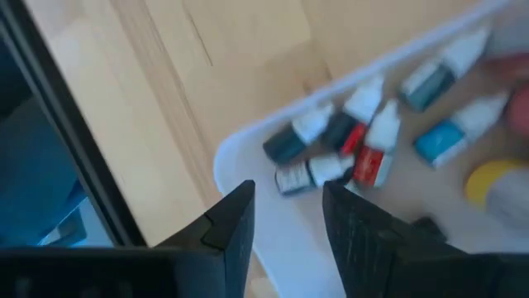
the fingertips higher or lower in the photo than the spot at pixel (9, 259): higher
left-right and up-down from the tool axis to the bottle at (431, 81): right 7.7 cm, up 4.0 cm
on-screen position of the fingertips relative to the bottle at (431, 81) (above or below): below
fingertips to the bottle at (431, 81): 9.9 cm
